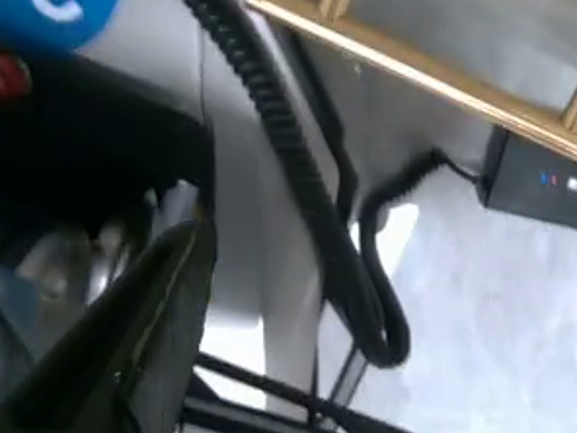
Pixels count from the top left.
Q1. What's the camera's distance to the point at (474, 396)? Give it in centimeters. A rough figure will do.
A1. 79 centimeters

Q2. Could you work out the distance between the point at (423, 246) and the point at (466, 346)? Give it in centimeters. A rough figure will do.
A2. 15 centimeters

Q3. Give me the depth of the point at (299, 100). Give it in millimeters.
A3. 457 millimeters

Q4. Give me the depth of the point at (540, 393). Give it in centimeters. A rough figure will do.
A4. 78 centimeters

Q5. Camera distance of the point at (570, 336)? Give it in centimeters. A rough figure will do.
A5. 73 centimeters

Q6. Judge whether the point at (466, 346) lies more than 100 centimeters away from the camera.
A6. No

